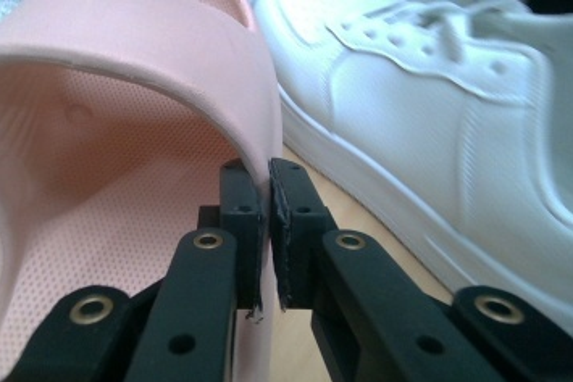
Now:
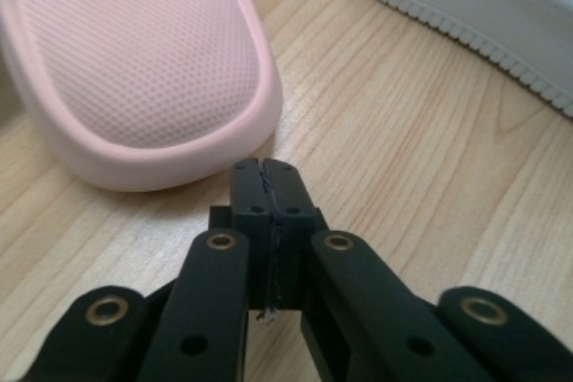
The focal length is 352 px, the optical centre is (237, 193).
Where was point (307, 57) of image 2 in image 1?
hidden
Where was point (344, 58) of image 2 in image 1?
hidden
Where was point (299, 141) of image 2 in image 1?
hidden
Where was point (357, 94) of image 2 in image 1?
hidden
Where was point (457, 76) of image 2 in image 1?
[351, 226]
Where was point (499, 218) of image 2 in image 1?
hidden
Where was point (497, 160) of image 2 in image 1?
hidden
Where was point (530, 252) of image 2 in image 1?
hidden
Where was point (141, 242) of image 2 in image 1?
hidden
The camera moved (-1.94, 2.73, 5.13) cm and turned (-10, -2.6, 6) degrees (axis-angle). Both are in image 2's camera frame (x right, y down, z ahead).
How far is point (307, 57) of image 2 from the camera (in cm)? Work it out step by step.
Same point in image 1: hidden, so can't triangulate
Depth ≈ 15.2 cm
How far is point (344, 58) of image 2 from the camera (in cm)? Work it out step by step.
Same point in image 1: hidden, so can't triangulate
Depth ≈ 15.3 cm
